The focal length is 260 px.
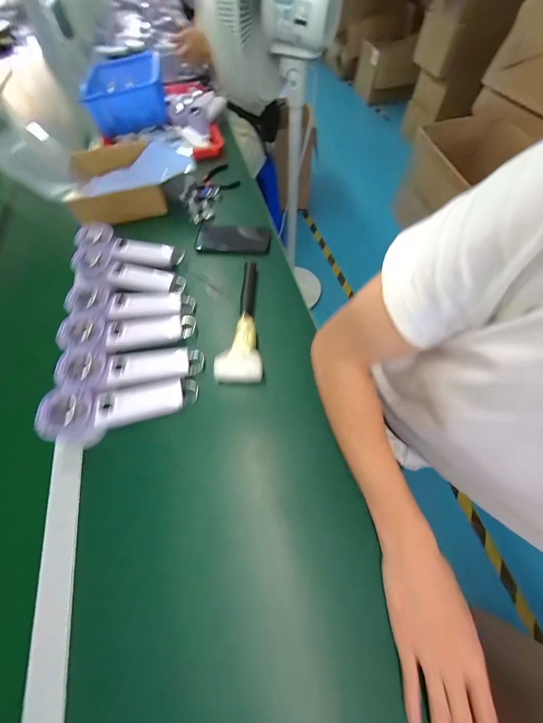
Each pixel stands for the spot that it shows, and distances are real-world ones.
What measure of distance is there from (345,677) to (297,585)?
15.3 centimetres

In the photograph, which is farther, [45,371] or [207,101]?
[207,101]

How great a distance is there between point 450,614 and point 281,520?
1.533 ft

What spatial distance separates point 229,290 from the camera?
0.505 metres

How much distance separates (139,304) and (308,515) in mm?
653

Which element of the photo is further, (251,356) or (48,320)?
(48,320)

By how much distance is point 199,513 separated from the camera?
654 mm

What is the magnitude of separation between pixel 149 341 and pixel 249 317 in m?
0.174

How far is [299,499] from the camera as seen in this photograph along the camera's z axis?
2.351ft

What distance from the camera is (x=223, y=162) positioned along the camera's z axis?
2.490ft

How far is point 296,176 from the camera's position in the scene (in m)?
1.062

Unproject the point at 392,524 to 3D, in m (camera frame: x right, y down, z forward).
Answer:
(0.138, 0.185, 0.293)

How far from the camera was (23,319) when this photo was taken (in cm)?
65.1

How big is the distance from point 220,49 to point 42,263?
2.282 ft

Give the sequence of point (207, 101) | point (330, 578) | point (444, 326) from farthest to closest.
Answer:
point (207, 101) > point (330, 578) > point (444, 326)

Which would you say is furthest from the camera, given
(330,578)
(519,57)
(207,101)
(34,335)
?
(519,57)

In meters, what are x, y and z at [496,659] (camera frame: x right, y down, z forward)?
(0.430, 0.571, 0.495)

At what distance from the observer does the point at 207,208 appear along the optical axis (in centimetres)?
62.3

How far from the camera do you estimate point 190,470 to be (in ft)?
2.322

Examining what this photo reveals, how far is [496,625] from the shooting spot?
2.037 feet

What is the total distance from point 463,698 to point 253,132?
161.3 cm

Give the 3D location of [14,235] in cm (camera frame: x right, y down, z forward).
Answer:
(-60.1, -29.6, 60.5)

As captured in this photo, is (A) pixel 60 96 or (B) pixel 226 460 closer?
(B) pixel 226 460
